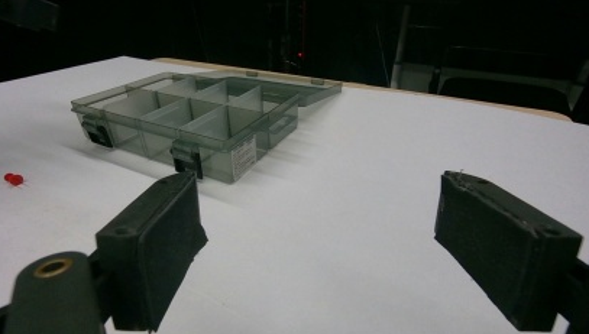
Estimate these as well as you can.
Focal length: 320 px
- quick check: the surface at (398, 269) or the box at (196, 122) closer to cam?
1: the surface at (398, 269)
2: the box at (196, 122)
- 1
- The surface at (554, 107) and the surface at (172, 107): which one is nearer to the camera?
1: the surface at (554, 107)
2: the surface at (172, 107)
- 2
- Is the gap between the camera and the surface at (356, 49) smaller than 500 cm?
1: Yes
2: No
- 1
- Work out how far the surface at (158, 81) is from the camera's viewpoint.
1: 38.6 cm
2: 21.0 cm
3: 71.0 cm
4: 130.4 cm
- 1
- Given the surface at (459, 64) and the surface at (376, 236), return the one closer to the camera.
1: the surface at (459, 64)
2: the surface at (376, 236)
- 2
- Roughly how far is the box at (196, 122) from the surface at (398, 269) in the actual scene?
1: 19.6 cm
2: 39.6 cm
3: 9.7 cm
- 1
